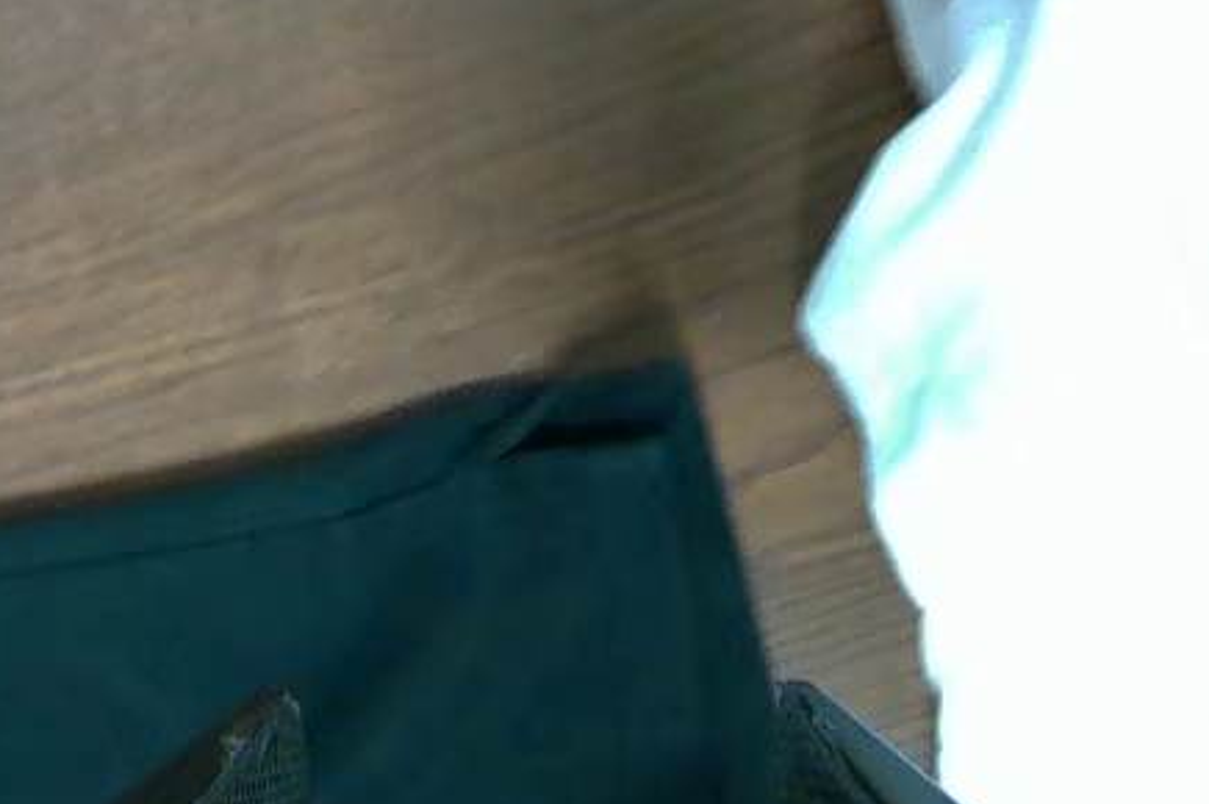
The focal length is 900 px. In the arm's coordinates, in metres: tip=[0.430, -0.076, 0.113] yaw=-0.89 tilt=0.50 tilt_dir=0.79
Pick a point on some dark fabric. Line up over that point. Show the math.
Dark fabric: at (467, 572)
Going straight down, the gripper lands at: (569, 604)
Offset right in the image ≈ -0.024 m
Offset up in the image ≈ 0.008 m
Image right, in the arm's axes = (cos(yaw), sin(yaw)) = (cos(-0.89), sin(-0.89)) = (0.629, -0.777)
Image up, in the arm's axes = (-sin(yaw), cos(yaw)) = (0.777, 0.629)
Move = offset right × image right + offset up × image up = -0.024 × (0.629, -0.777) + 0.008 × (0.777, 0.629) = (-0.009, 0.024) m
Goal = tip + move = (0.430, -0.076) + (-0.009, 0.024) = (0.421, -0.052) m
Distance to move = √((-0.009)² + 0.024²) = 0.026 m
Already lined up (within 0.02 m)? 0.026 ≥ 0.02, so no
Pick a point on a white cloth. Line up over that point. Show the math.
White cloth: at (1118, 303)
Going straight down, the gripper lands at: (569, 604)
Offset right in the image ≈ 0.110 m
Offset up in the image ≈ 0.064 m
Image right, in the arm's axes = (cos(yaw), sin(yaw)) = (cos(-0.89), sin(-0.89)) = (0.629, -0.777)
Image up, in the arm's axes = (-sin(yaw), cos(yaw)) = (0.777, 0.629)
Move = offset right × image right + offset up × image up = 0.110 × (0.629, -0.777) + 0.064 × (0.777, 0.629) = (0.119, -0.045) m
Goal = tip + move = (0.430, -0.076) + (0.119, -0.045) = (0.549, -0.121) m
Distance to move = √(0.119² + (-0.045)²) = 0.127 m
Already lined up (within 0.02 m)? 0.127 ≥ 0.02, so no
